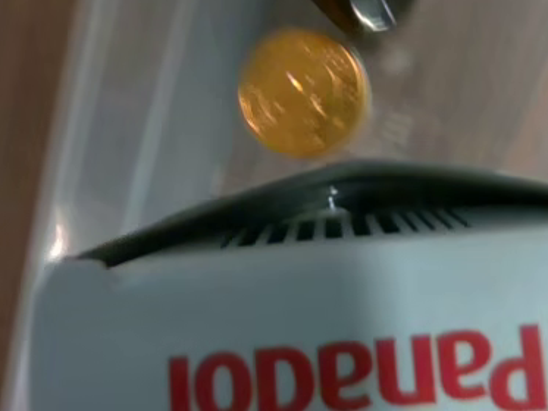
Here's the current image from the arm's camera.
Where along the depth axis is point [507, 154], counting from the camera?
It's roughly 0.186 m from the lens.

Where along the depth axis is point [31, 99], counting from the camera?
It's roughly 0.235 m from the lens.

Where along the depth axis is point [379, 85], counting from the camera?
It's roughly 0.192 m from the lens.

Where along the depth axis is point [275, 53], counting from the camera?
It's roughly 0.142 m from the lens.

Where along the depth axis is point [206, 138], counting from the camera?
It's roughly 0.218 m from the lens.

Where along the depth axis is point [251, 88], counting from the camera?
It's roughly 0.147 m from the lens.

